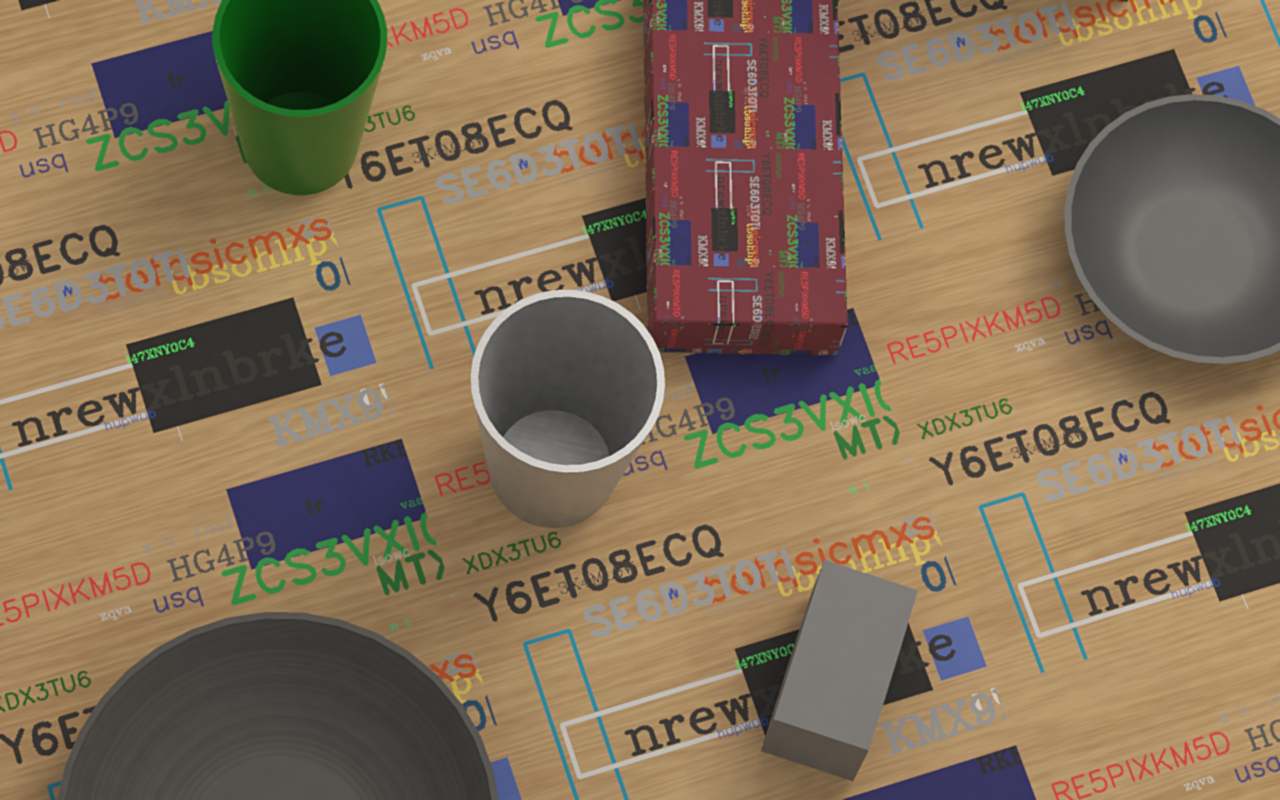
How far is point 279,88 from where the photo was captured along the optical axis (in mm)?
1849

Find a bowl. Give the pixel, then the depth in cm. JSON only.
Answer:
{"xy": [1183, 227], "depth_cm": 186.7}

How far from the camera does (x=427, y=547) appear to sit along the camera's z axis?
1792 millimetres

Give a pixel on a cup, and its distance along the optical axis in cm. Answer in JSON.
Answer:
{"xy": [300, 75], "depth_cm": 184.3}

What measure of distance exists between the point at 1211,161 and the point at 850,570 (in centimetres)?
28.0

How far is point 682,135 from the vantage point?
1824mm

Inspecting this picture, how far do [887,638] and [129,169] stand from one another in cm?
40.6

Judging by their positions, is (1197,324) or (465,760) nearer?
(465,760)

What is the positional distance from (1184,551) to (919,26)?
27.6 cm

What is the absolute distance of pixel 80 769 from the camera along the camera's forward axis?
67.16 inches

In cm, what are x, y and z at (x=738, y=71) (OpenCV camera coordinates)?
(4.4, -14.7, 183.7)

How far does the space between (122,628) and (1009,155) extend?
1.506 ft

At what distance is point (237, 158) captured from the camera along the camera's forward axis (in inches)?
72.73

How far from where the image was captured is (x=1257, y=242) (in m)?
1.867

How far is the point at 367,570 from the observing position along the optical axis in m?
1.787

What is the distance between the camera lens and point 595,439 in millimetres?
1811

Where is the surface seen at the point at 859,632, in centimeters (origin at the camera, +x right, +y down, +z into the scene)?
(9.3, 9.9, 173.9)

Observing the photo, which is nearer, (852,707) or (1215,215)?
(852,707)
